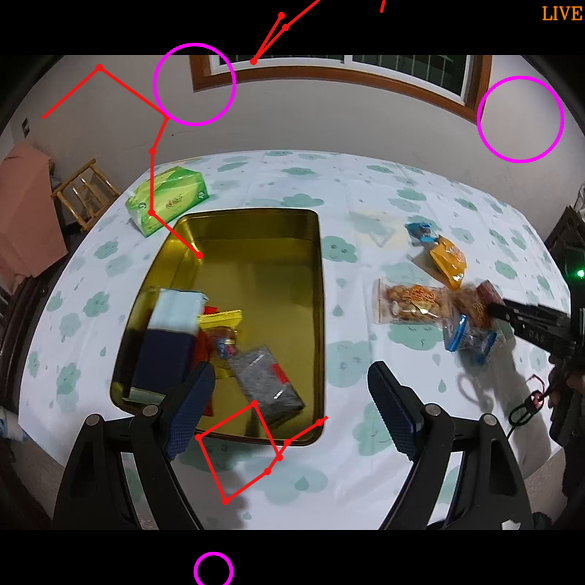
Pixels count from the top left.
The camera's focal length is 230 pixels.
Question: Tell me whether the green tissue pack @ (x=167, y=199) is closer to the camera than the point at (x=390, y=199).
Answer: yes

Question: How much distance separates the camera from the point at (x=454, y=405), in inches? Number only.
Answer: 6.7

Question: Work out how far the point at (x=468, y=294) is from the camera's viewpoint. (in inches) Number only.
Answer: 8.7

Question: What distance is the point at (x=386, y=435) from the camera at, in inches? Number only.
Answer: 6.4

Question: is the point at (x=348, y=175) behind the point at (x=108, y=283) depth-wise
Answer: yes

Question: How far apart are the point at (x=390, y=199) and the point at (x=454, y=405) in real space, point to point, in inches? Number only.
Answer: 13.8

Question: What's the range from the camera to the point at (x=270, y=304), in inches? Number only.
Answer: 9.3

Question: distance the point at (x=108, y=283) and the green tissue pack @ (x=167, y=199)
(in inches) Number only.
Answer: 6.4

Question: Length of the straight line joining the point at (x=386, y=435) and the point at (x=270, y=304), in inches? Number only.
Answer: 6.9

